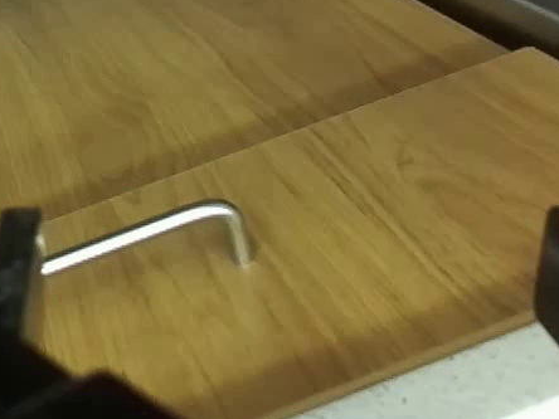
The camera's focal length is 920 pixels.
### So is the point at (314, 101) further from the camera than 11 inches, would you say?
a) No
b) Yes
b

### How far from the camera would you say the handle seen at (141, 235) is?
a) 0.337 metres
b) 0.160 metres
a

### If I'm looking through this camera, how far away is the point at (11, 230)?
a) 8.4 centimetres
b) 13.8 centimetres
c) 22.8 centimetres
b

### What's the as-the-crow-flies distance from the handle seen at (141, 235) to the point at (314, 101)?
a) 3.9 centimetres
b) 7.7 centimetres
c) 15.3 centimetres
c

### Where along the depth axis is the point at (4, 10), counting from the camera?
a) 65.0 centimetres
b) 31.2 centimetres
a

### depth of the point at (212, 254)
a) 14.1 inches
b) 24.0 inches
a

